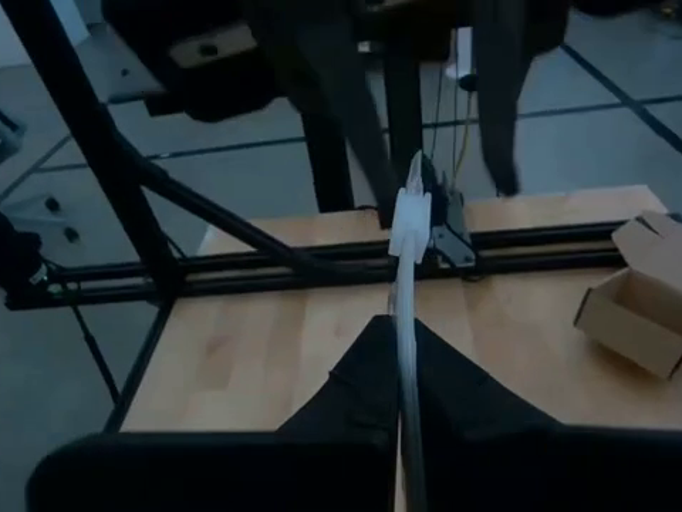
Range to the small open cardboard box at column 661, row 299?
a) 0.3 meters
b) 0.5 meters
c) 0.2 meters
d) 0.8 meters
b
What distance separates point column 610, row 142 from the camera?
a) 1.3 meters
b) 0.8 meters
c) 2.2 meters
c
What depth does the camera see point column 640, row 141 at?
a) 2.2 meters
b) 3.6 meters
a
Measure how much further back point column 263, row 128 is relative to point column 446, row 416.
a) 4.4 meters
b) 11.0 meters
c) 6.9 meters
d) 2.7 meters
d
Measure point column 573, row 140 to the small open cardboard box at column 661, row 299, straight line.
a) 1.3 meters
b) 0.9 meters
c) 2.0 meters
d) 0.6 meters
c
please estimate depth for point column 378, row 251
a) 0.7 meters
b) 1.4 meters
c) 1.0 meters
a
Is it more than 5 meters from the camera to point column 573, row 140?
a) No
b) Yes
a
